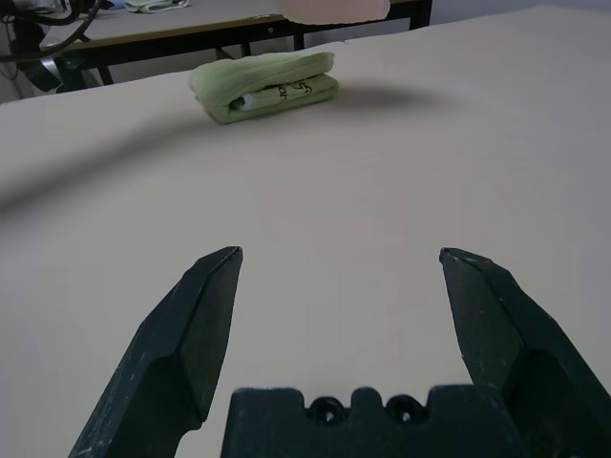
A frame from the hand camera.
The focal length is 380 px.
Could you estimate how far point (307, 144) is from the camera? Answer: 16.0in.
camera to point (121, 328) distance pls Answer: 8.6in.
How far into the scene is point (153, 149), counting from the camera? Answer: 16.3in.
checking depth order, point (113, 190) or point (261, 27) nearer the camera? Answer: Point (113, 190).
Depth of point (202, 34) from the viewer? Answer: 61.8in.
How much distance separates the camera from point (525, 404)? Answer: 3.2in.
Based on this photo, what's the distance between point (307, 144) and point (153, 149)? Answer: 6.7in.
